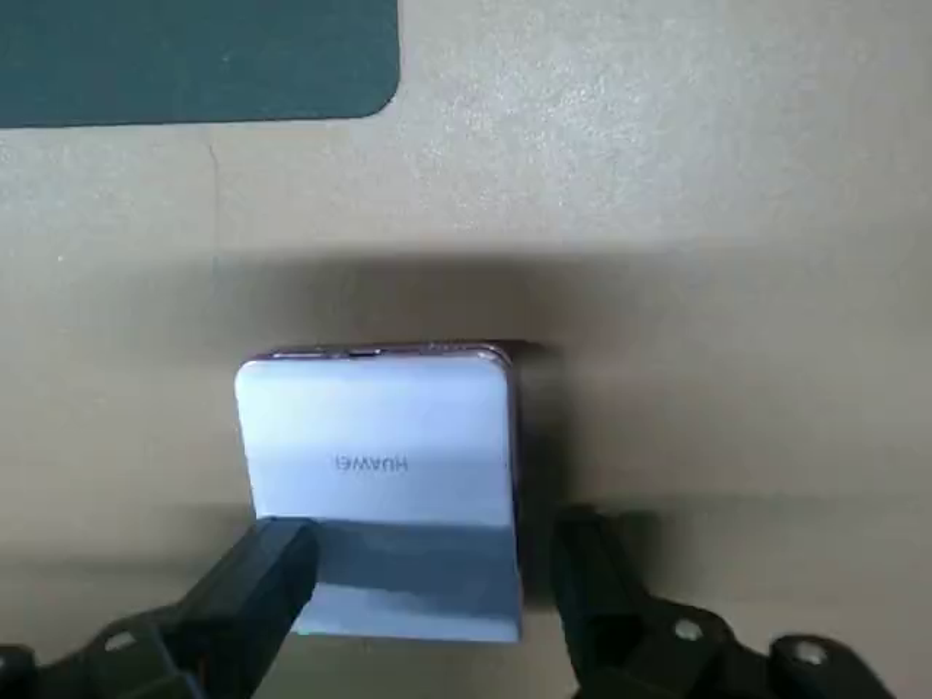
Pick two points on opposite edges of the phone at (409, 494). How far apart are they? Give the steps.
Real span ≈ 7.0 cm
Endpoints: (252, 499), (517, 492)
Span in pixels = sqrt((517 - 252)^2 + (499 - 492)^2) = 265 px
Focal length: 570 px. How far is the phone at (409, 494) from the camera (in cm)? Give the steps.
Distance from the camera = focal length * real span / span in pixels = 570 * 7.0 / 265 = 15.1 cm
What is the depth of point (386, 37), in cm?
13.7
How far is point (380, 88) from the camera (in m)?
0.140
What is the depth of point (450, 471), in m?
0.141
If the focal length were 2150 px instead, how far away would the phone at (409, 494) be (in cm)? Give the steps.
Distance from the camera = focal length * real span / span in pixels = 2150 * 7.0 / 265 = 56.8 cm
